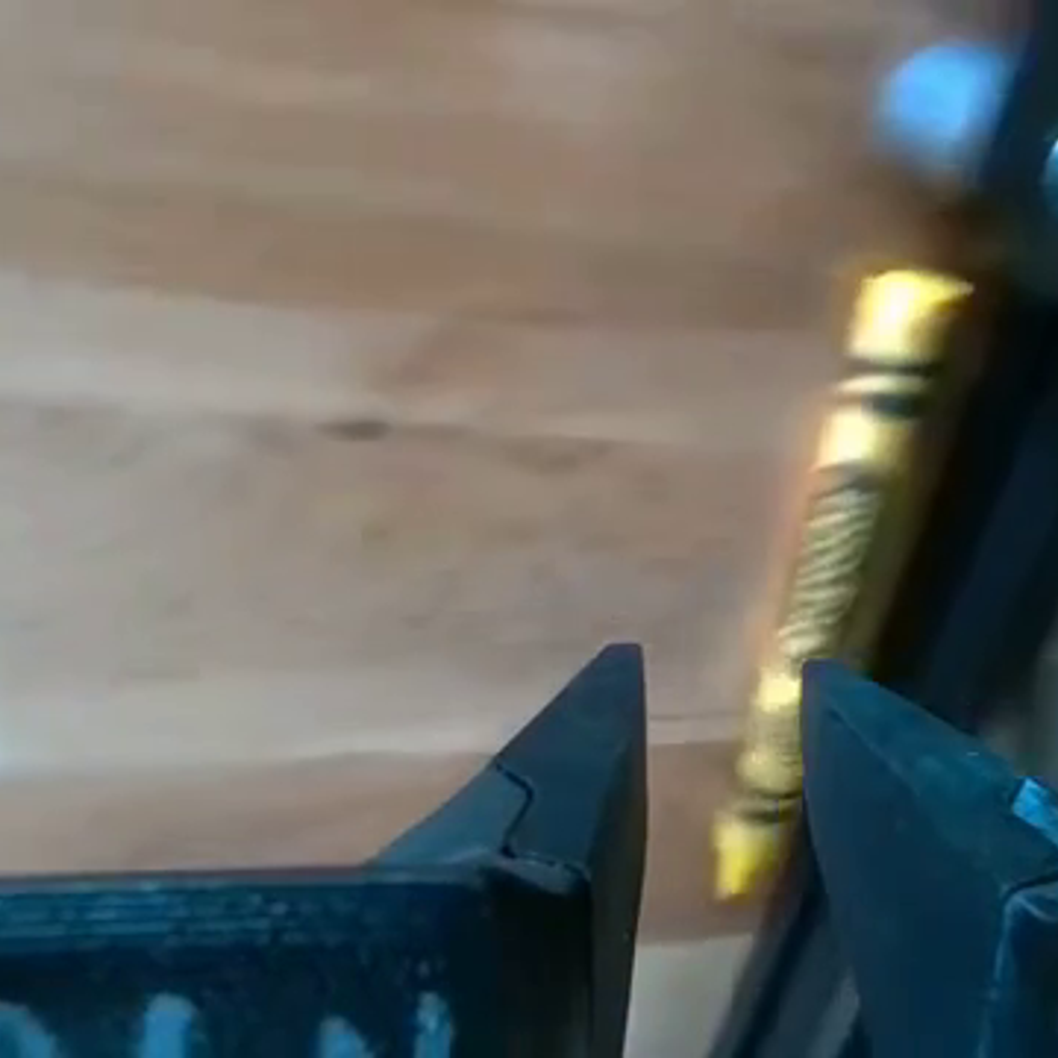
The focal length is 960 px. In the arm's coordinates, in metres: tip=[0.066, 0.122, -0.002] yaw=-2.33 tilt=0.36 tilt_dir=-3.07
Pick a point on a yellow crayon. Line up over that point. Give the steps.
Yellow crayon: pixel (841, 559)
Going straight down, the gripper lands at: (709, 616)
Offset right in the picture ≈ 0.016 m
Offset up in the picture ≈ 0.007 m
Picture right, in the arm's axes = (cos(yaw), sin(yaw)) = (cos(-2.33), sin(-2.33)) = (-0.688, -0.725)
Picture up, in the arm's axes = (-sin(yaw), cos(yaw)) = (0.725, -0.688)
Move = offset right × picture right + offset up × picture up = 0.016 × (-0.688, -0.725) + 0.007 × (0.725, -0.688) = (-0.006, -0.016) m
Goal = tip + move = (0.066, 0.122) + (-0.006, -0.016) = (0.060, 0.106) m
Length of the move = √((-0.006)² + (-0.016)²) = 0.017 m
Lined up before moving (within 0.02 m)? 0.017 < 0.02, so yes
